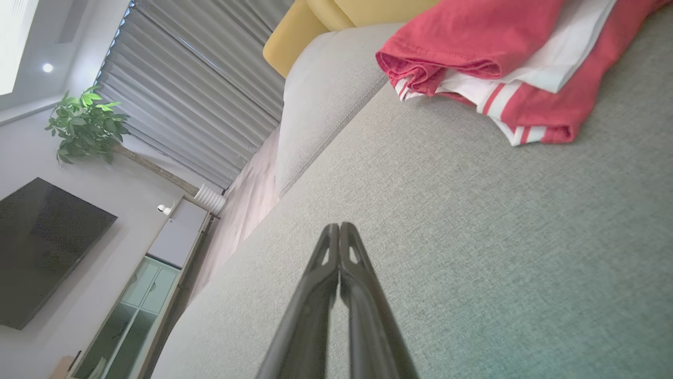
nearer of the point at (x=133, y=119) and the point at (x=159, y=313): the point at (x=159, y=313)
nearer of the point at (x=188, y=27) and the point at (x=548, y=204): the point at (x=548, y=204)
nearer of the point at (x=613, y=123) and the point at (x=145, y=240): the point at (x=613, y=123)
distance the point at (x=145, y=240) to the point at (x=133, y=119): 1.88 meters
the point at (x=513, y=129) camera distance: 0.16 meters
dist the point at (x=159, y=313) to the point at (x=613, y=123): 2.54 meters
